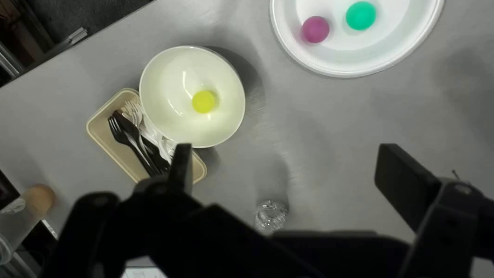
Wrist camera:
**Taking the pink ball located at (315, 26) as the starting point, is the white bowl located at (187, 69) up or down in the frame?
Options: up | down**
down

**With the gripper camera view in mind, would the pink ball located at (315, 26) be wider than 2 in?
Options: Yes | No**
No

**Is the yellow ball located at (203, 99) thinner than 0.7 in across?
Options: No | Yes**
No

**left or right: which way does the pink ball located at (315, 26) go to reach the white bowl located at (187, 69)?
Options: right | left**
left

